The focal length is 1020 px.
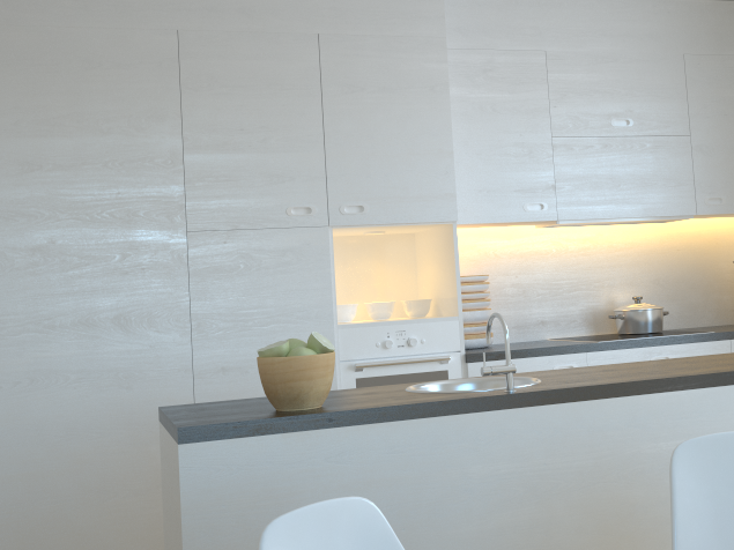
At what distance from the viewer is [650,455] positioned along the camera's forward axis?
9.27ft

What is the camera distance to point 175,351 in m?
4.27

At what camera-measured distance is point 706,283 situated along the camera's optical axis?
5631mm

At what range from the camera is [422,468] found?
265 cm

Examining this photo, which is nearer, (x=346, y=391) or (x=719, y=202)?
(x=346, y=391)

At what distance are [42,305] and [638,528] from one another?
249 cm

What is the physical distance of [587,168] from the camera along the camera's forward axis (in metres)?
5.03

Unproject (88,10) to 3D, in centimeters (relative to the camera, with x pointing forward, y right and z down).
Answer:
(423, -114, -108)

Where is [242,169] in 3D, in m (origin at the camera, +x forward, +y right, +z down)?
(4.37, -0.53, -0.45)

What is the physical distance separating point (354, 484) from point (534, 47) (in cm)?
302

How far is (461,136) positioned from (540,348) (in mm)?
1070

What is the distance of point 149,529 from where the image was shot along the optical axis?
4222 millimetres

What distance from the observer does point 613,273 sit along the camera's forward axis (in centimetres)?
548

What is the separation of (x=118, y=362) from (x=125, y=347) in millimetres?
64

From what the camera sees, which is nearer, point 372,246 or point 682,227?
point 372,246

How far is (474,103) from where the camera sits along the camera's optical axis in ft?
16.0

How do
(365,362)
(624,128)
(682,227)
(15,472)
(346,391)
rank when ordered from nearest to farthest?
(346,391), (15,472), (365,362), (624,128), (682,227)

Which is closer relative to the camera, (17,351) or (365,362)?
(17,351)

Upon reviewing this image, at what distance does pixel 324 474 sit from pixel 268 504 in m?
0.15

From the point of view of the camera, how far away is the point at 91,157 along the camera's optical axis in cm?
421

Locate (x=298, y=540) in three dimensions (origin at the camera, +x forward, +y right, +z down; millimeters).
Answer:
(1653, -106, 417)

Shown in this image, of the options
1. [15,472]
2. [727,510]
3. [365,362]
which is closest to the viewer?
[727,510]

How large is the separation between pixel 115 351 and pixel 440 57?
192cm
